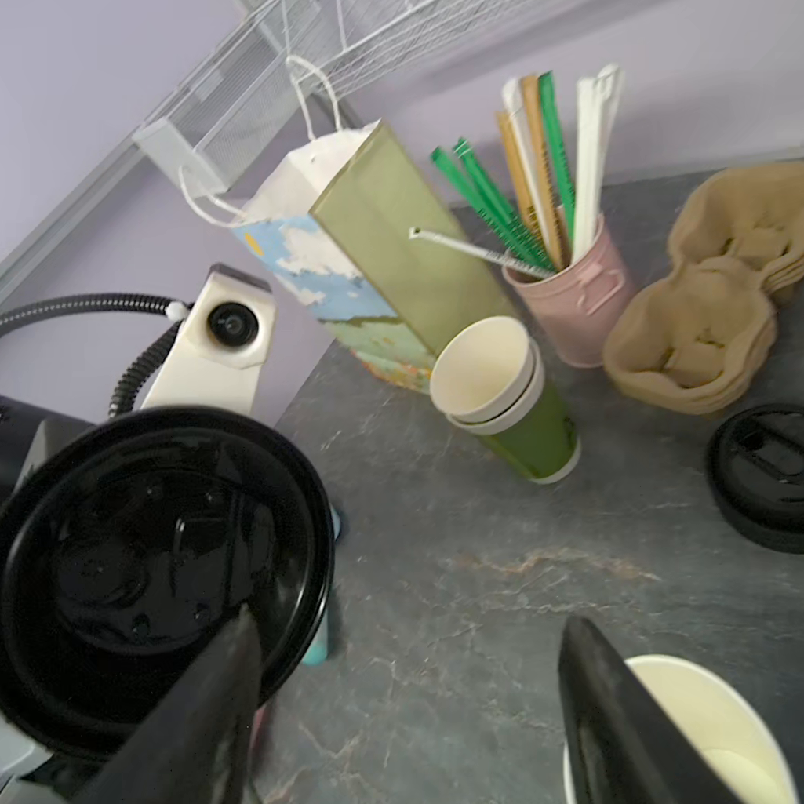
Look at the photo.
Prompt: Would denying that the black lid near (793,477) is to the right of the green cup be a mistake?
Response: Yes

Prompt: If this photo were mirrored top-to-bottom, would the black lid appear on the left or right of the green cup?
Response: Right

